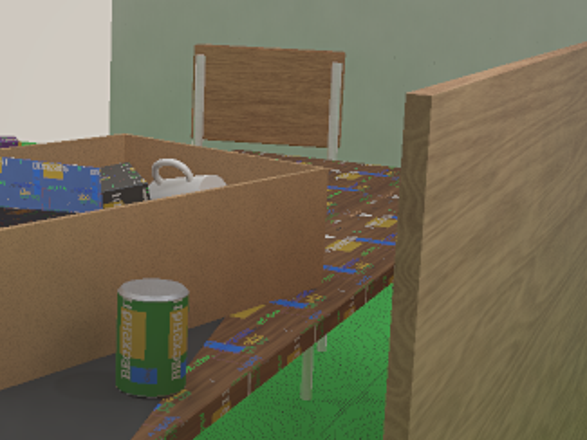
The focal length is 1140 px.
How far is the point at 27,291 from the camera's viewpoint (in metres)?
1.185

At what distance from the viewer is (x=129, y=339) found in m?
1.165

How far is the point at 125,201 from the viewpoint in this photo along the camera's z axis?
146.1cm

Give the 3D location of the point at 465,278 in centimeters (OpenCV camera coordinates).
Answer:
(15.1, 5.1, 101.8)

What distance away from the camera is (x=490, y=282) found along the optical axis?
112.8cm

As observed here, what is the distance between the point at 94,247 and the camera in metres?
1.254

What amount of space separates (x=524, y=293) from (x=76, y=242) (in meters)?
0.511

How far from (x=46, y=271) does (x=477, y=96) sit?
0.501 meters

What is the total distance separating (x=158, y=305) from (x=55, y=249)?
13.9 cm

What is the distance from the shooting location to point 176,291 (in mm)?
1176

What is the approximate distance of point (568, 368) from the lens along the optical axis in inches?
70.28

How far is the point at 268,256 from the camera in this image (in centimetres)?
152.0

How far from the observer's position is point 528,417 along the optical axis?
1.462 metres

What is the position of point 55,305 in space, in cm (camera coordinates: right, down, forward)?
(-25.6, 9.2, 122.0)

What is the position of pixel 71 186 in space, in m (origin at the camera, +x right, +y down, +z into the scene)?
(-0.255, -0.038, 1.296)
